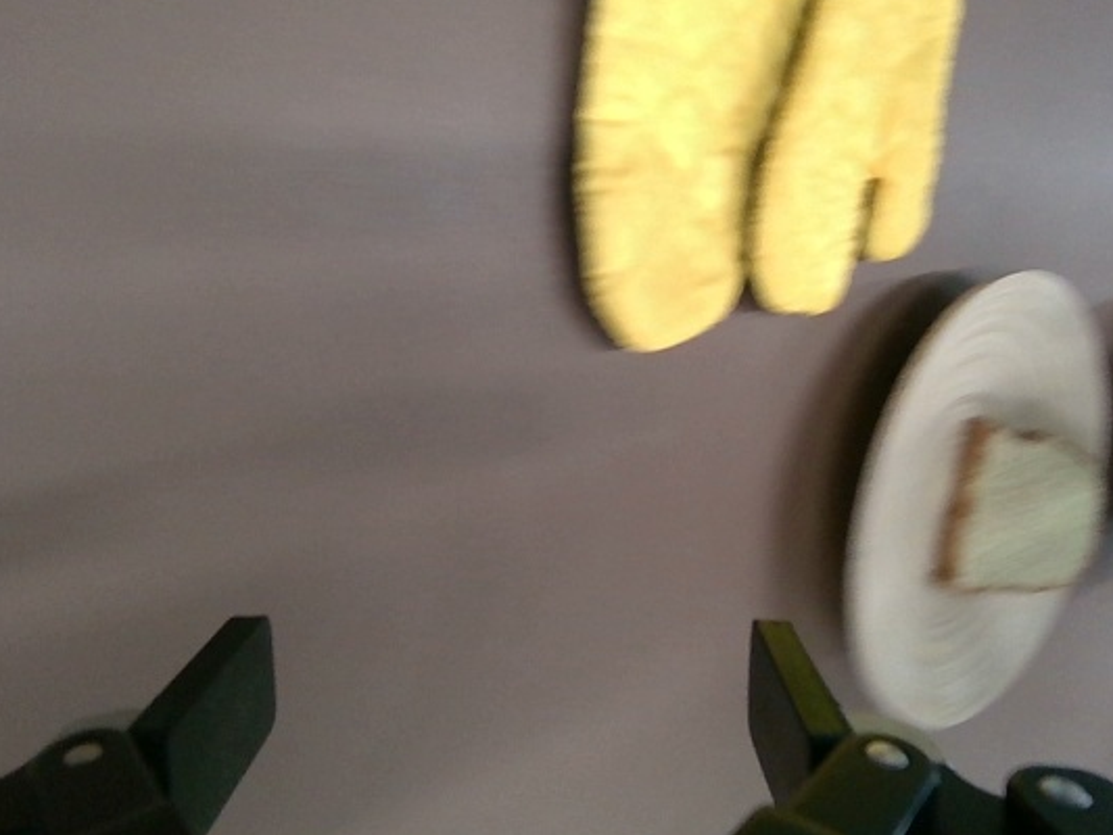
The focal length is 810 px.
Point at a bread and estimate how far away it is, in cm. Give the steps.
Pixel: (1026, 504)
Edge pixels: (1009, 588), (1041, 435)
Size in pixels = sqrt((1041 - 1009)^2 + (588 - 435)^2) = 156 px
Physical size ≈ 11.6 cm
Depth = focal length * physical size / size in pixels = 810 * 11.6 / 156 = 60.2 cm
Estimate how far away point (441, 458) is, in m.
0.32
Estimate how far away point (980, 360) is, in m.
0.54
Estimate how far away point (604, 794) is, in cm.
40.3
